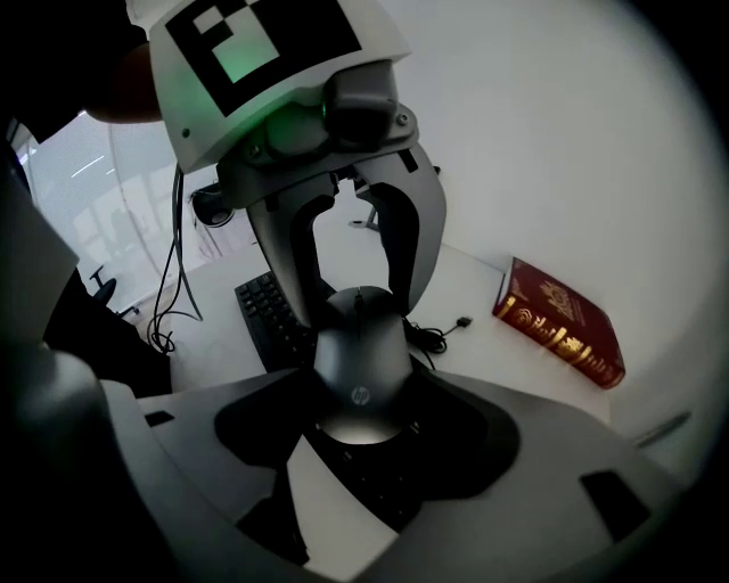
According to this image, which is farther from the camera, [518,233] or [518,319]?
[518,233]

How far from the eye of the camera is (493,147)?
241mm

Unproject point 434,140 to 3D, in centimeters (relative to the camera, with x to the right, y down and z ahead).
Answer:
(16.3, -35.1, 31.8)

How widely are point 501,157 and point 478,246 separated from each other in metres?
0.205

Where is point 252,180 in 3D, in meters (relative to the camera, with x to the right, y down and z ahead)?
(-0.053, -0.050, 0.063)

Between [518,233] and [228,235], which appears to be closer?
[518,233]

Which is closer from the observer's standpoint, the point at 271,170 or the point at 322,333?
the point at 271,170

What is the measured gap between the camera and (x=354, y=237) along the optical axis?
435 millimetres

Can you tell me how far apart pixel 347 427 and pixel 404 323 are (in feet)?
0.464

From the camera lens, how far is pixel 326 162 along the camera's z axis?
68 millimetres

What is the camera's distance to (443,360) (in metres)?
0.182

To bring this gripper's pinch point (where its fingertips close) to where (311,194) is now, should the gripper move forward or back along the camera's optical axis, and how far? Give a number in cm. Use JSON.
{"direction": "back", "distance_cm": 3.2}

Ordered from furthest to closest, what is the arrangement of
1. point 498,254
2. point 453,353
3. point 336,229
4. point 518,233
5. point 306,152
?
point 336,229, point 498,254, point 518,233, point 453,353, point 306,152

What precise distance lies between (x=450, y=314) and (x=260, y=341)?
255 millimetres

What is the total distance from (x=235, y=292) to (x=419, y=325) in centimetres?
28.6

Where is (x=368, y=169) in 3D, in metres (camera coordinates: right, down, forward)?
(0.001, -0.059, 0.076)

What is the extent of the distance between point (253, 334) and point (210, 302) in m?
0.143

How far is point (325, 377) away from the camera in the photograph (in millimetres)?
93

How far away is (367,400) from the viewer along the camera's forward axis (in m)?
0.082

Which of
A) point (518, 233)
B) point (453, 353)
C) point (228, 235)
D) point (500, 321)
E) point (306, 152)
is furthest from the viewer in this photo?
point (228, 235)

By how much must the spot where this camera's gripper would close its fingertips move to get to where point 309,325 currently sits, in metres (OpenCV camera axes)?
(-0.032, -0.027, 0.007)

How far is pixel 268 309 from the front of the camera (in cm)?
21.0

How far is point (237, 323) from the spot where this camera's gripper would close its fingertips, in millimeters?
201

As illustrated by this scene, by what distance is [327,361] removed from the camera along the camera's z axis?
99 millimetres

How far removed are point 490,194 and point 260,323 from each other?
0.482m

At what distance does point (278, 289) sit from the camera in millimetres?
239

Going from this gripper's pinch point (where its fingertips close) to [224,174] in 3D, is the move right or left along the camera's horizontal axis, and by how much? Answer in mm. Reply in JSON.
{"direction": "left", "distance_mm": 60}
